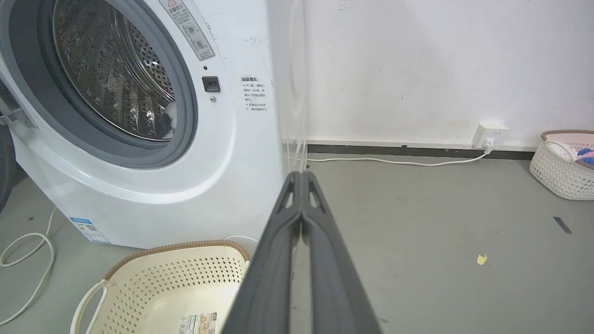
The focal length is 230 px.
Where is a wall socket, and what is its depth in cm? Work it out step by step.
Pixel: (492, 130)
Edges: (474, 135), (507, 135)
Size in pixels = 507 - 474 = 33 px
Actual size: about 11.5 cm
Depth = focal length * actual size / size in pixels = 230 * 11.5 / 33 = 80.2 cm
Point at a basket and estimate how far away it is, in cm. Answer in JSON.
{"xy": [170, 286], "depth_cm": 54.0}
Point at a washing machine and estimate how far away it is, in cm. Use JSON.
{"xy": [153, 105], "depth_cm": 63.1}
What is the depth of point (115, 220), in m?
0.553
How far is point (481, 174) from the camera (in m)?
0.841
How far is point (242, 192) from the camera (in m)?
0.425
